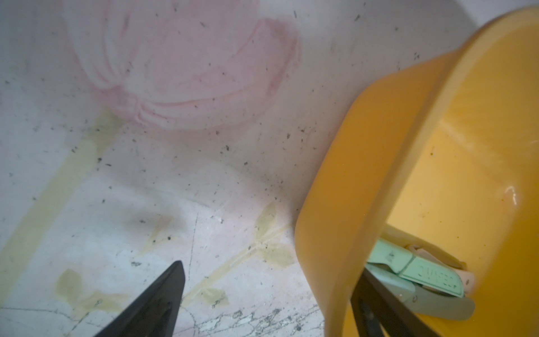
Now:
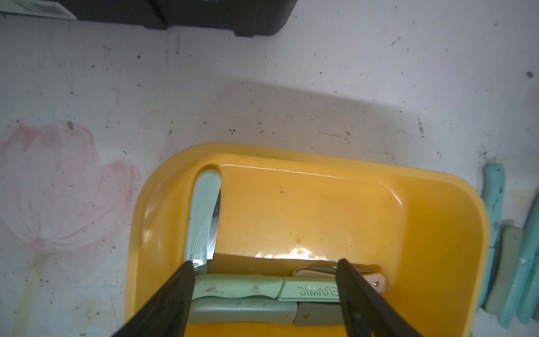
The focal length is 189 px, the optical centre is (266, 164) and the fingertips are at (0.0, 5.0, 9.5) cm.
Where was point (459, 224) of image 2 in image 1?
out of view
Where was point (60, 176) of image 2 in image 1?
[192, 2]
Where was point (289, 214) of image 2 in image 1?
[428, 182]
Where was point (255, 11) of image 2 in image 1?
out of view
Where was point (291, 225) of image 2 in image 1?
[424, 196]
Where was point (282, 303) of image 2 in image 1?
[402, 280]
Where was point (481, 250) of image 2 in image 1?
out of view
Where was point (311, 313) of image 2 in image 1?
[418, 298]
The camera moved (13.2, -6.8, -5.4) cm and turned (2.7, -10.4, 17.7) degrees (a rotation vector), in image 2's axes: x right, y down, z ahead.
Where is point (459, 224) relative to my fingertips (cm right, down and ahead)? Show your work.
Same point in image 1: out of view, so can't triangulate
Estimated depth: about 14.9 cm
Right of the camera: about 15.3 cm
Down from the camera: about 4.4 cm
From the fingertips = (right, down, depth) - fingertips = (15.3, 4.4, 14.9) - (0.0, 5.0, 9.5) = (15.3, -0.6, 5.4) cm
Is that point where the fingertips would close? no
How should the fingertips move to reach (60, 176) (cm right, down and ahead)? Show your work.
Same point in image 1: (192, 2)
Lens distortion: small
Without the rotation = (192, 2) rotated by (-2.7, 10.4, -17.7) degrees = (192, 49)
Shift in x = 192 - 60 = 132 px
Pixels from centre = 192 - 266 = -74 px
Depth = (focal length * move right - pixels from centre * move ahead) / shift = (189 * 13.2 - (-74) * (-5.4)) / 132 = (2494.8 - 399.6) / 132 = 2095.2 / 132 = 15.9 cm
Right of the camera = (x - centre x) * depth / focal length = (60 - 266) * 15.9 / 189 = -17.3 cm
Down from the camera = (y - centre y) * depth / focal length = (176 - 164) * 15.9 / 189 = 1.0 cm
From the fingertips = (right, down, depth) - fingertips = (-17.3, 1.0, 15.9) - (0.0, 5.0, 9.5) = (-17.3, -4.0, 6.4) cm
Is that point where the fingertips would close? no
